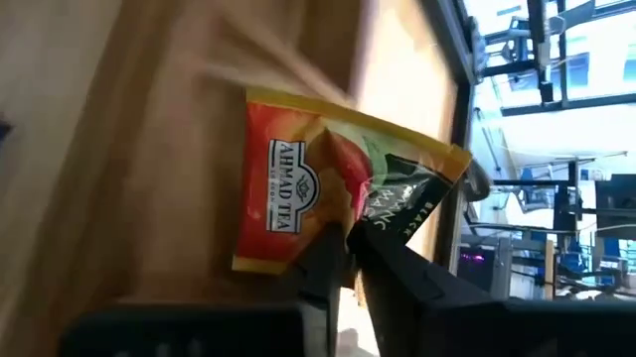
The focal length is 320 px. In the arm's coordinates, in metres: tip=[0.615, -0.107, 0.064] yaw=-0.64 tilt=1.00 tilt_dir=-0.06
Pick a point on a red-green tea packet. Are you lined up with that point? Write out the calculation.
Red-green tea packet: at (298, 188)
Spot straight below the gripper: (354, 234)
Offset right in the picture ≈ -0.014 m
Offset up in the picture ≈ 0.016 m
Picture right, in the arm's axes = (cos(yaw), sin(yaw)) = (cos(-0.64), sin(-0.64)) = (0.802, -0.597)
Picture up, in the arm's axes = (-sin(yaw), cos(yaw)) = (0.597, 0.802)
Move = offset right · picture right + offset up · picture up = -0.014 · (0.802, -0.597) + 0.016 · (0.597, 0.802) = (-0.002, 0.021) m
New position = tip + move = (0.615, -0.107) + (-0.002, 0.021) = (0.613, -0.086) m
Distance to move = √((-0.002)² + 0.021²) = 0.021 m
Lined up (within 0.02 m)? 0.021 ≥ 0.02, so no
